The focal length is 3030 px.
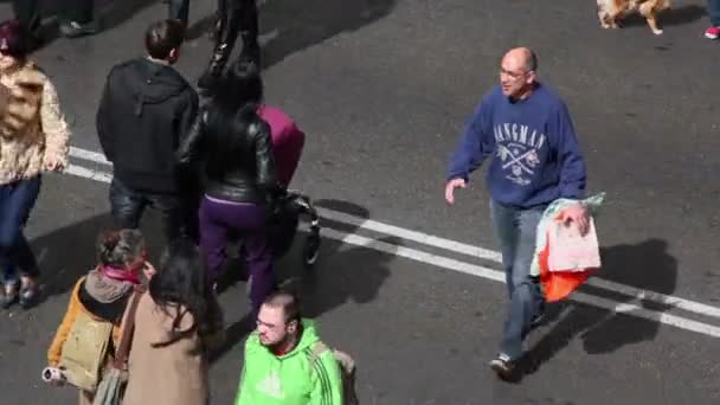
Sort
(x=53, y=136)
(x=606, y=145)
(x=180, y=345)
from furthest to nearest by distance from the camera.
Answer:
(x=606, y=145)
(x=53, y=136)
(x=180, y=345)

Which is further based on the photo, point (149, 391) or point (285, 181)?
point (285, 181)

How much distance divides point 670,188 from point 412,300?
3.33 metres

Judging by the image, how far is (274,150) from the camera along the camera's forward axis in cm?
1600

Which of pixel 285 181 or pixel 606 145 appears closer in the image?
pixel 285 181

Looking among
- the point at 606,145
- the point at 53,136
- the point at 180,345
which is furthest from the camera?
the point at 606,145

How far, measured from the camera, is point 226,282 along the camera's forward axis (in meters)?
17.8

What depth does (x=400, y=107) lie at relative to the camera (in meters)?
22.4

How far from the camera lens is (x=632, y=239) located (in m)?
19.2

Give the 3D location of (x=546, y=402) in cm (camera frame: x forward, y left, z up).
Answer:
(1603, -99, -106)

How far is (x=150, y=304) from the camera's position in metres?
12.5

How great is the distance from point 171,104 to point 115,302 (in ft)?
7.98

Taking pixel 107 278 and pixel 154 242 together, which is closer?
pixel 107 278

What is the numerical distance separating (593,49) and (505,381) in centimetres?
861

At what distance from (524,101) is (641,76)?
27.6 ft

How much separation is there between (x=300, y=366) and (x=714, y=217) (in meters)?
8.13

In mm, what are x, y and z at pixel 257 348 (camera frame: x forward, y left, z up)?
(12164, 411, -587)

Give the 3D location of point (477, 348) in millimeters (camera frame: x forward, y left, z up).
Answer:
(16891, -657, -815)

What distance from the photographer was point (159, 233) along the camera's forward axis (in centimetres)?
1877

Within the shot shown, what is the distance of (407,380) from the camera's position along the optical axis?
53.4 ft

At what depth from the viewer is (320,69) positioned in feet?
77.2

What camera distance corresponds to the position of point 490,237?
19125 mm

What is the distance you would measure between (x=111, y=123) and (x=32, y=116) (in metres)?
0.56
